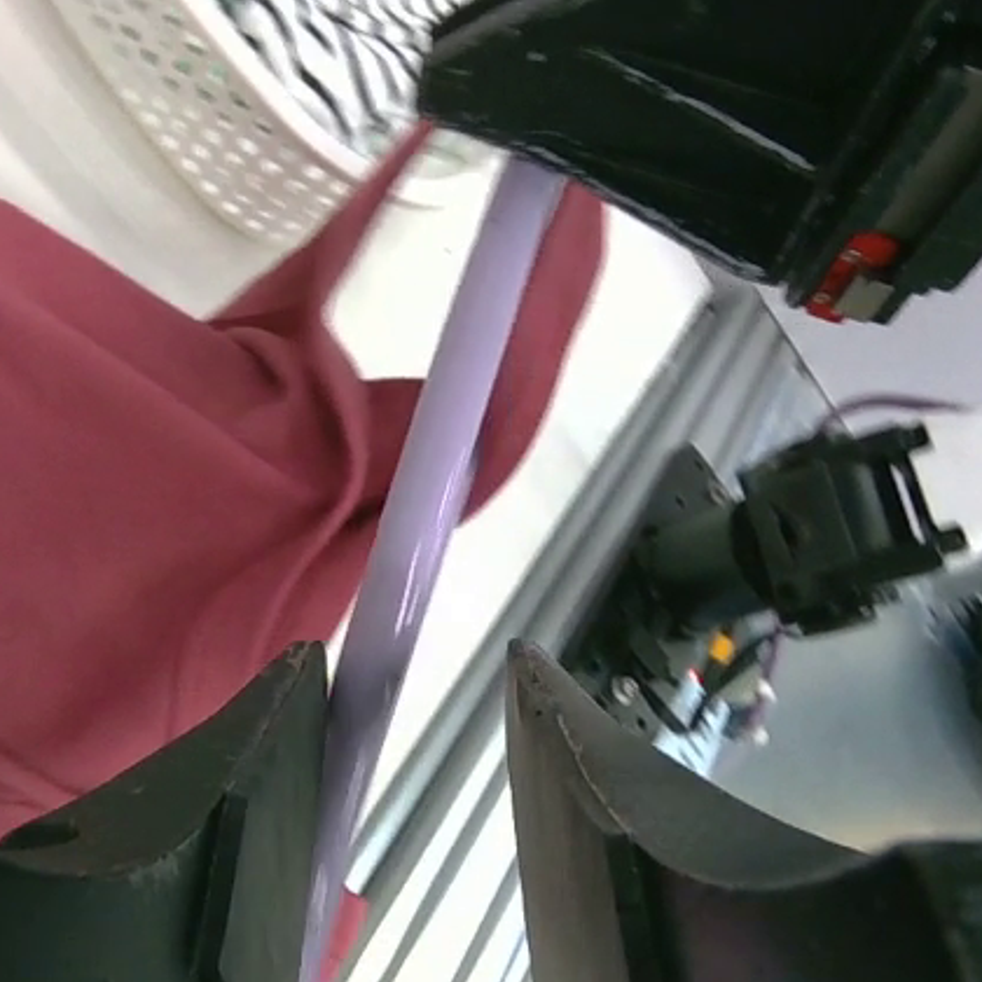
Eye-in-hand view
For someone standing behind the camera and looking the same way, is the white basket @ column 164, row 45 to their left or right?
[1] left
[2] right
[1] left
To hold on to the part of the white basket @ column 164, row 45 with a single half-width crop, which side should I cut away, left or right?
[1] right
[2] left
[1] right
